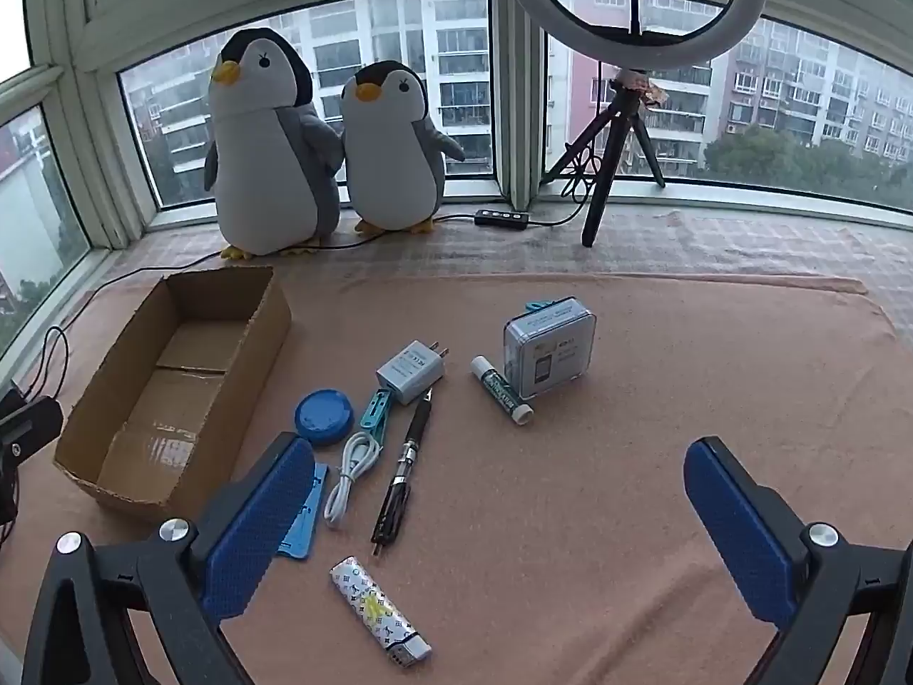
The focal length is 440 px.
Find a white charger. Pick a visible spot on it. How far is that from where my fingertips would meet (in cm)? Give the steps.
Where the fingertips would meet: at (501, 431), depth ≈ 12.9 cm
White charger: at (414, 369), depth ≈ 35.5 cm
Ahead = object depth - fingertip depth = 35.5 - 12.9 = 22.6 cm
Right of the fingertips ≈ -7.0 cm
Down from the fingertips ≈ 1.3 cm
Straight-line distance = √(ahead² + right² + down²) = √(22.6² + (-7.0)² + 1.3²) = 23.7 cm
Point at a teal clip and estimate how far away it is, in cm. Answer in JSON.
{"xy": [374, 421], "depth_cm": 31.3}
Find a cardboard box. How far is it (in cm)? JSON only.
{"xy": [152, 437], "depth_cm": 30.7}
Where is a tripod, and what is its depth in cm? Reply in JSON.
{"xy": [620, 115], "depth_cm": 47.4}
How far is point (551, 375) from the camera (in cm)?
35.4
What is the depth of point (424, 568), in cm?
25.0
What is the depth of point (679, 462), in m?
0.304
